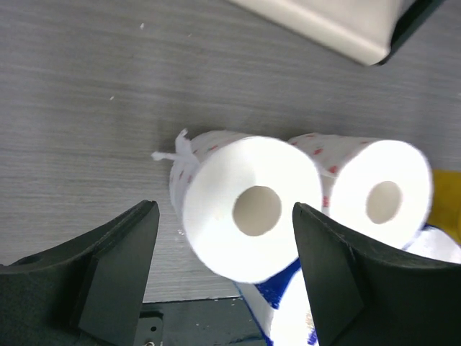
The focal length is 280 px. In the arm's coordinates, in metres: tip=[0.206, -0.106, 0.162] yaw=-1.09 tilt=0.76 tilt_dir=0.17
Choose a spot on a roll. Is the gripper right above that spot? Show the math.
Roll: pixel (238, 184)
Going straight down, the gripper lands at: (206, 191)
Gap right in the picture ≈ 0.021 m
Gap up in the picture ≈ 0.004 m
Picture right, in the arm's axes = (cos(yaw), sin(yaw)) = (cos(-1.09), sin(-1.09)) = (0.462, -0.887)
Picture up, in the arm's axes = (-sin(yaw), cos(yaw)) = (0.887, 0.462)
Move = gap right × picture right + gap up × picture up = 0.021 × (0.462, -0.887) + 0.004 × (0.887, 0.462) = (0.013, -0.017) m
New position = tip + move = (0.206, -0.106) + (0.013, -0.017) = (0.219, -0.123) m
Distance to move = √(0.013² + (-0.017)²) = 0.021 m
Lined up (within 0.02 m)? 0.021 ≥ 0.02, so no
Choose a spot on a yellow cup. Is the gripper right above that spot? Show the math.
Yellow cup: pixel (445, 213)
Going straight down, the gripper lands at: (206, 191)
Gap right in the picture ≈ 0.293 m
Gap up in the picture ≈ -0.054 m
Picture right, in the arm's axes = (cos(yaw), sin(yaw)) = (cos(-1.09), sin(-1.09)) = (0.462, -0.887)
Picture up, in the arm's axes = (-sin(yaw), cos(yaw)) = (0.887, 0.462)
Move = gap right × picture right + gap up × picture up = 0.293 × (0.462, -0.887) + (-0.054) × (0.887, 0.462) = (0.087, -0.285) m
New position = tip + move = (0.206, -0.106) + (0.087, -0.285) = (0.293, -0.391) m
Distance to move = √(0.087² + (-0.285)²) = 0.298 m
Lined up (within 0.02 m)? 0.298 ≥ 0.02, so no
